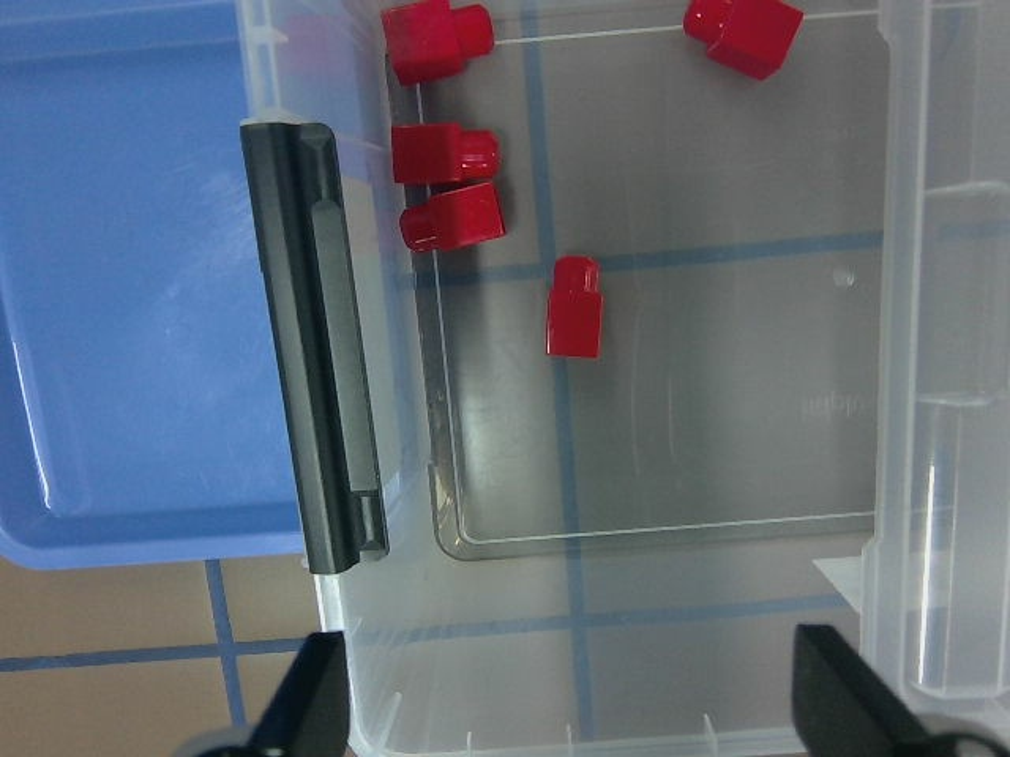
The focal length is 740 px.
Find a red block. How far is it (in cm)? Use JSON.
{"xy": [573, 300], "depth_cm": 43.0}
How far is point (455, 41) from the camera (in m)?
0.40
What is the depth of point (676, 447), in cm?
48.3
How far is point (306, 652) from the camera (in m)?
0.13
